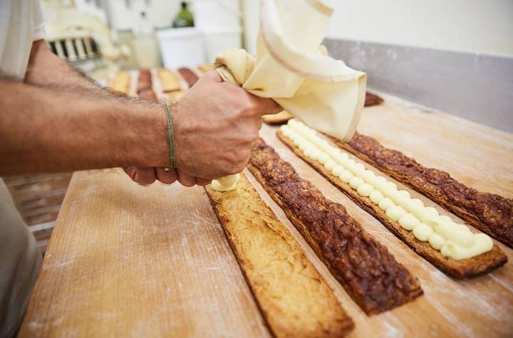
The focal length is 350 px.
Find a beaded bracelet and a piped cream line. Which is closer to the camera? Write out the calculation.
Beaded bracelet: pixel (170, 135), depth ≈ 38.4 cm
Piped cream line: pixel (390, 197), depth ≈ 48.3 cm
Compare the depths: 38.4 < 48.3
Closer: beaded bracelet
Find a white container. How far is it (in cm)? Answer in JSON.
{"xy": [182, 47], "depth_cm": 154.4}
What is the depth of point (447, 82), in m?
0.732
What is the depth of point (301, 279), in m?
0.379
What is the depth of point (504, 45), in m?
0.631
